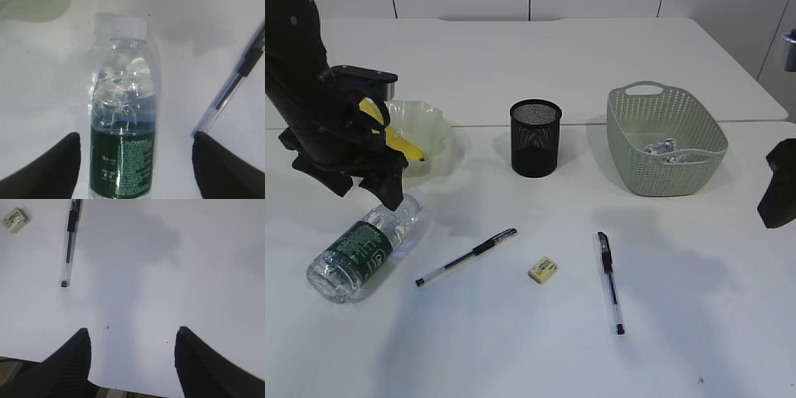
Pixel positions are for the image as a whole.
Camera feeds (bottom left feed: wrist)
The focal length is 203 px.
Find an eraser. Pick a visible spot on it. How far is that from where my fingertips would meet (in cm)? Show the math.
Where the fingertips would meet: at (131, 333), depth ≈ 12.1 cm
Eraser: at (14, 219), depth ≈ 29.9 cm
Forward = object depth - fingertip depth = 29.9 - 12.1 = 17.8 cm
Right of the fingertips ≈ -17.2 cm
Down from the fingertips ≈ -13.0 cm
Total distance = √(forward² + right² + down²) = √(17.8² + (-17.2)² + (-13.0)²) = 28.0 cm
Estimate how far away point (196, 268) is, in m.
0.30
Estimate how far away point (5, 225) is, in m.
0.30
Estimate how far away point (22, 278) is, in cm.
31.9
